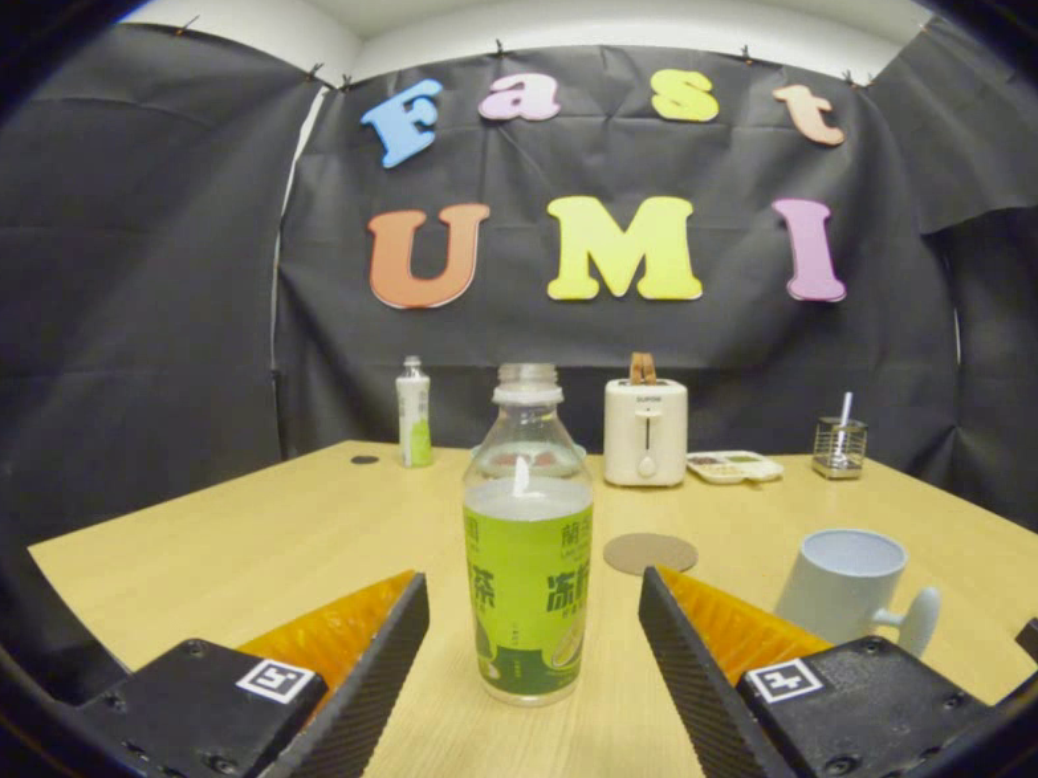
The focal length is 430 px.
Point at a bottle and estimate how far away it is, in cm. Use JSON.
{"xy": [525, 477], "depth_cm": 15.7}
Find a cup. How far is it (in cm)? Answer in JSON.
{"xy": [821, 599], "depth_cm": 16.6}
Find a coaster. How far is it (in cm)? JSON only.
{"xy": [638, 550], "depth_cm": 37.7}
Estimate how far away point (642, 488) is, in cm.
59.6
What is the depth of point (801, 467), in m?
0.679
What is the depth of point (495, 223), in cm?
89.3
